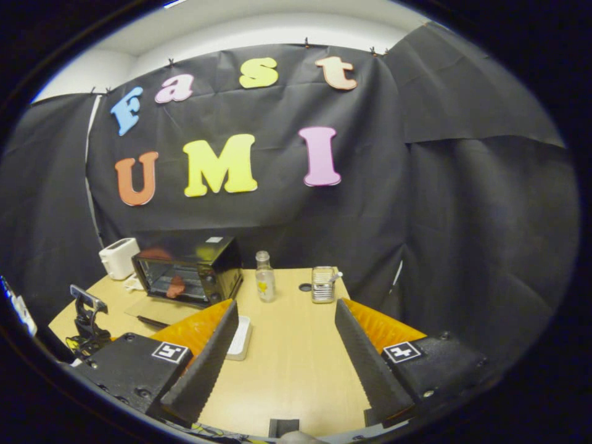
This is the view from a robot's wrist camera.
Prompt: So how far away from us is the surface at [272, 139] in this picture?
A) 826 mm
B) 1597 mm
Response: A)

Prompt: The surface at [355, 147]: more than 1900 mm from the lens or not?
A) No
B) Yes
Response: A)

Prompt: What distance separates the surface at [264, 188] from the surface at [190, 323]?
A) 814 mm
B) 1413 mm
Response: A)

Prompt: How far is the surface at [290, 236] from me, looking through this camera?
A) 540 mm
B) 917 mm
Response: B)

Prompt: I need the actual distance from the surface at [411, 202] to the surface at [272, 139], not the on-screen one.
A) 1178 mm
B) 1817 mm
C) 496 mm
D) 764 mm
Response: D)

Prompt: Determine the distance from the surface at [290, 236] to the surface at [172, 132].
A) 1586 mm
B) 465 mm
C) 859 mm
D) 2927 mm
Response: C)

